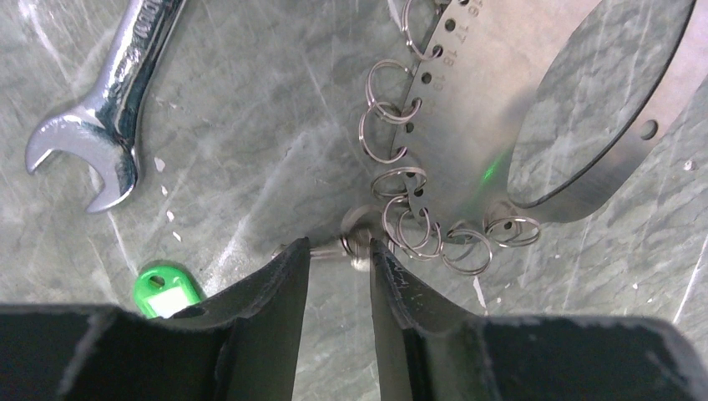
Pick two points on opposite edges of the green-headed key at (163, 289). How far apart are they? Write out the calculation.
Physical span ≈ 2.4 cm
Edge pixels: (136, 303), (190, 277)
Span in pixels = √((190 - 136)² + (303 - 277)²) = 60 px
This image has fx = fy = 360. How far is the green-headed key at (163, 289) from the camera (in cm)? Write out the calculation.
Distance = focal length × physical span / span in pixels = 360 × 2.4 / 60 = 14.4 cm
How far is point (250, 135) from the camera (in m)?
0.134
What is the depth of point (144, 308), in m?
0.148
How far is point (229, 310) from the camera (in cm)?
7.6
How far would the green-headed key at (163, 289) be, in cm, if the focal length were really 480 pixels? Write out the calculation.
Distance = focal length × physical span / span in pixels = 480 × 2.4 / 60 = 19.2 cm
